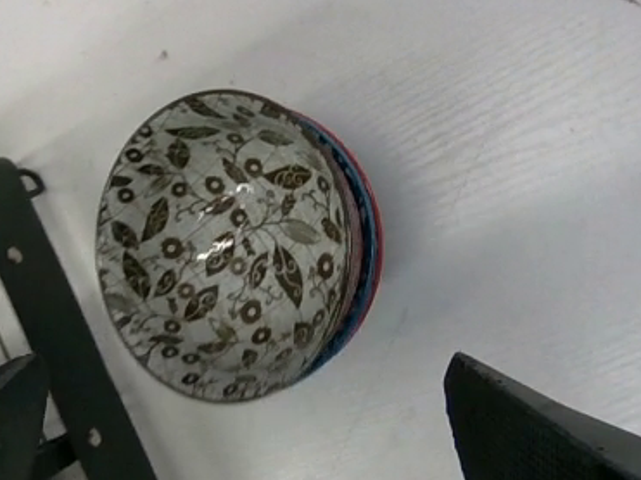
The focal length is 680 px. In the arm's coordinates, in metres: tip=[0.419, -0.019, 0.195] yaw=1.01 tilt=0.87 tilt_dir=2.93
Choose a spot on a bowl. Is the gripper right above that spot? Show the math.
Bowl: pixel (234, 251)
Where the gripper would land: (347, 300)
Offset right in the image ≈ -0.061 m
Offset up in the image ≈ 0.014 m
Image right, in the arm's axes = (cos(yaw), sin(yaw)) = (cos(1.01), sin(1.01)) = (0.532, 0.847)
Image up, in the arm's axes = (-sin(yaw), cos(yaw)) = (-0.847, 0.532)
Move = offset right × image right + offset up × image up = -0.061 × (0.532, 0.847) + 0.014 × (-0.847, 0.532) = (-0.044, -0.044) m
Goal = tip + move = (0.419, -0.019) + (-0.044, -0.044) = (0.375, -0.063) m
Distance to move = √((-0.044)² + (-0.044)²) = 0.062 m
Lined up (within 0.02 m)? 0.062 ≥ 0.02, so no
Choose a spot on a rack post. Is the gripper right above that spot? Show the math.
Rack post: pixel (88, 437)
Where the gripper would land: (347, 300)
Offset right in the image ≈ -0.128 m
Offset up in the image ≈ -0.074 m
Image right, in the arm's axes = (cos(yaw), sin(yaw)) = (cos(1.01), sin(1.01)) = (0.532, 0.847)
Image up, in the arm's axes = (-sin(yaw), cos(yaw)) = (-0.847, 0.532)
Move = offset right × image right + offset up × image up = -0.128 × (0.532, 0.847) + (-0.074) × (-0.847, 0.532) = (-0.005, -0.148) m
Goal = tip + move = (0.419, -0.019) + (-0.005, -0.148) = (0.414, -0.167) m
Distance to move = √((-0.005)² + (-0.148)²) = 0.148 m
Lined up (within 0.02 m)? 0.148 ≥ 0.02, so no
